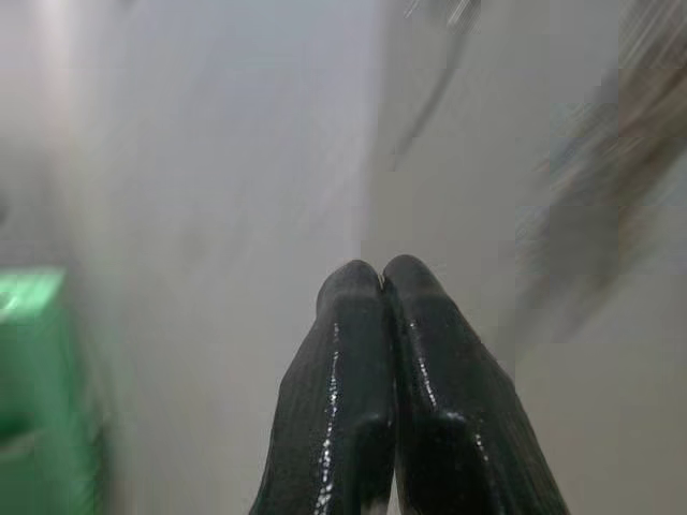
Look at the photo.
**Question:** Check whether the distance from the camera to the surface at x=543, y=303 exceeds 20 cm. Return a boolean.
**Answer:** false

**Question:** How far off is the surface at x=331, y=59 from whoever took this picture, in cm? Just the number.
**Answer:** 19.1

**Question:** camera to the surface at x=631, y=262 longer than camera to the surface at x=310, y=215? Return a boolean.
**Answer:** false

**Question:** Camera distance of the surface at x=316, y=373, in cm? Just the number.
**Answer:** 6.3

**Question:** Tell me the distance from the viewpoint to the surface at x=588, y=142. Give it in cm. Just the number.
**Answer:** 10.7

